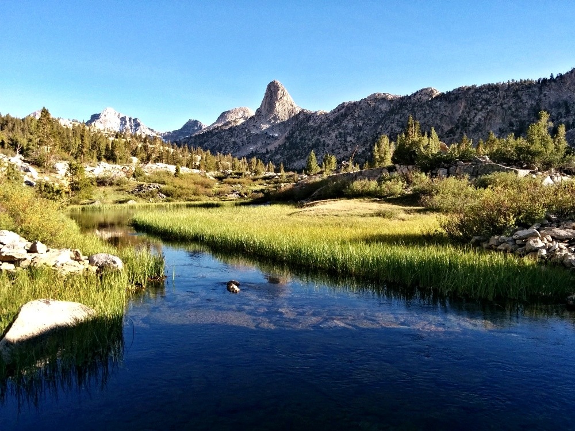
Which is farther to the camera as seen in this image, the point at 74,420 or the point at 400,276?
the point at 400,276

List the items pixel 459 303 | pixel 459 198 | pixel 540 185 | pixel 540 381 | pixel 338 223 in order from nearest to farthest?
pixel 540 381
pixel 459 303
pixel 540 185
pixel 338 223
pixel 459 198

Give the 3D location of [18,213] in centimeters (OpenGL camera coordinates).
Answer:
(-1418, 11, -2052)

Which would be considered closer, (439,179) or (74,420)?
(74,420)

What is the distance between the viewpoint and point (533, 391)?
7332mm

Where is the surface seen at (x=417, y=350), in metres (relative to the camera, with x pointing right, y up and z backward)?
(3.04, -3.16, -9.11)

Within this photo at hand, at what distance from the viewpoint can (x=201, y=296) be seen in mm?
13961

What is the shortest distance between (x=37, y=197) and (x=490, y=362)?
96.6 ft

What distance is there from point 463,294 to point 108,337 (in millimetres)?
11163

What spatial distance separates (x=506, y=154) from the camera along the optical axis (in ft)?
155

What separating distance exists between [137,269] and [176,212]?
2858 centimetres

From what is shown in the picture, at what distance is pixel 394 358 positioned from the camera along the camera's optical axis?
8.70 metres

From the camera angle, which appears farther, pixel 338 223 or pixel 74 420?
pixel 338 223

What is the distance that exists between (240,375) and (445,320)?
6.34 m

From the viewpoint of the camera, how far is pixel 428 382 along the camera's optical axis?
25.1ft

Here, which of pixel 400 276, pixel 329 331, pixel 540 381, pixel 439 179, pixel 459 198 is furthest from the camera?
pixel 439 179

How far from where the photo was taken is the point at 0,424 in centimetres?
646

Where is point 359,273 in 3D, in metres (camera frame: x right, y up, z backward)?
(3.04, -2.46, -16.53)

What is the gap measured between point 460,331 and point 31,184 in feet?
212

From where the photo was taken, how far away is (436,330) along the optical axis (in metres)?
10.4

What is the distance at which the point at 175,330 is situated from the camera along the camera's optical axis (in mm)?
10578

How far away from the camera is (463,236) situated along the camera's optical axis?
1914 cm

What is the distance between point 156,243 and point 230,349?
62.9 ft
